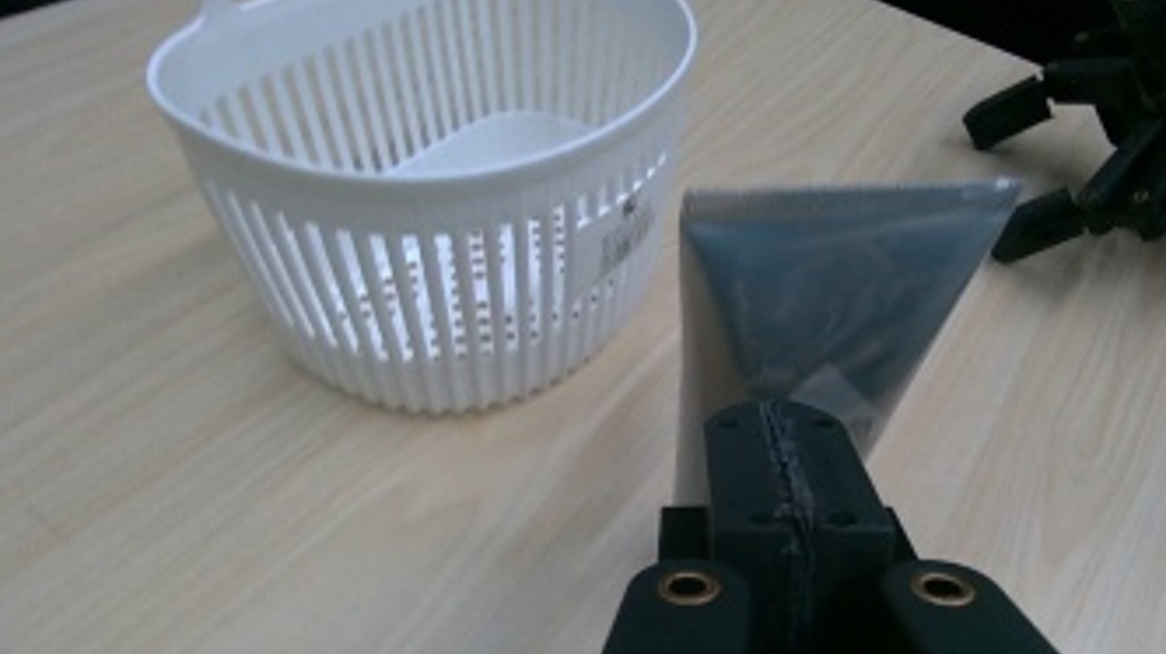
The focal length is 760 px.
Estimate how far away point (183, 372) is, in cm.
25.7
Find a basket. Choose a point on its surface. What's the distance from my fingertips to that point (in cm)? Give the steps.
Where the fingertips would meet: at (765, 463), depth ≈ 11.4 cm
Basket: at (428, 134), depth ≈ 29.5 cm
Ahead = object depth - fingertip depth = 29.5 - 11.4 = 18.1 cm
Right of the fingertips ≈ -11.5 cm
Down from the fingertips ≈ -11.6 cm
Distance = √(ahead² + right² + down²) = √(18.1² + (-11.5)² + (-11.6)²) = 24.4 cm
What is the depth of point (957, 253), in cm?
13.5
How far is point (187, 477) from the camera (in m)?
0.233
